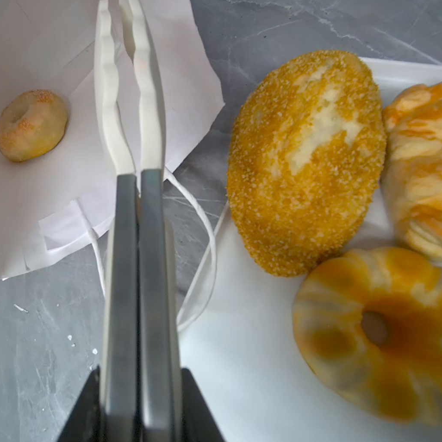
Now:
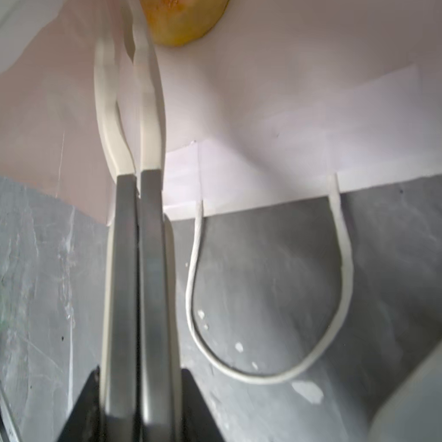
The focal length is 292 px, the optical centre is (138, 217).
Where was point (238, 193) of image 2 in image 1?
[82, 250]
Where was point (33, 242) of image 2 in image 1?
out of view
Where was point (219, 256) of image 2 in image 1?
[75, 294]
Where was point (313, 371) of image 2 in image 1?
hidden
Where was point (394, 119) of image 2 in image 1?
hidden
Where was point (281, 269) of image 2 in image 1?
hidden
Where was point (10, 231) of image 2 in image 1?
out of view
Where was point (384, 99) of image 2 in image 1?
hidden
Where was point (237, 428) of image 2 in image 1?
hidden
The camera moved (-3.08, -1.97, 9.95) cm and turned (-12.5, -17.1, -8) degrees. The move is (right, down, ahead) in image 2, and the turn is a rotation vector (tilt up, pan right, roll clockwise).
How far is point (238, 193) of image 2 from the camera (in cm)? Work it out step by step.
Match in image 1: (82, 250)
Lens distortion: small
Without the rotation = (82, 250) rotated by (12.5, 17.1, 8) degrees = (170, 184)
Parallax in x = 170 - 238 = -68 px
Pixels from centre = 170 - 138 = 32 px
Depth = (focal length × move right - pixels from centre × move ahead) / parallax = (292 × (-3.08) - 32 × 9.95) / (-68) = (-899.36 - 318.4) / (-68) = -1217.76 / (-68) = 17.9 cm
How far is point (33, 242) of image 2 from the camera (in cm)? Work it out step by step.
Match in image 1: out of view, so can't triangulate
Depth by eye ≈ 28.8 cm
